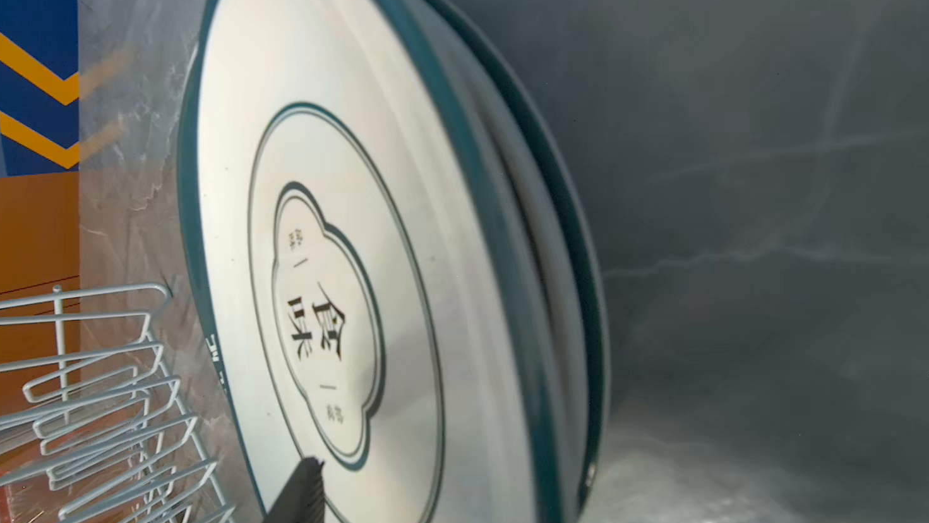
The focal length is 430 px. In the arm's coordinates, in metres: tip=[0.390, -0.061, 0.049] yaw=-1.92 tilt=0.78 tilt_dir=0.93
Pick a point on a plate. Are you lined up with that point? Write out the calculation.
Plate: pixel (360, 265)
Spot straight below the gripper: (425, 463)
Error right in the image ≈ -0.025 m
Error up in the image ≈ 0.039 m
Image right, in the arm's axes = (cos(yaw), sin(yaw)) = (cos(-1.92), sin(-1.92)) = (-0.342, -0.940)
Image up, in the arm's axes = (-sin(yaw), cos(yaw)) = (0.940, -0.342)
Move = error right × image right + error up × image up = -0.025 × (-0.342, -0.940) + 0.039 × (0.940, -0.342) = (0.045, 0.010) m
New position = tip + move = (0.390, -0.061) + (0.045, 0.010) = (0.435, -0.051) m
Distance to move = √(0.045² + 0.010²) = 0.046 m
Lined up (within 0.02 m)? 0.046 ≥ 0.02, so no
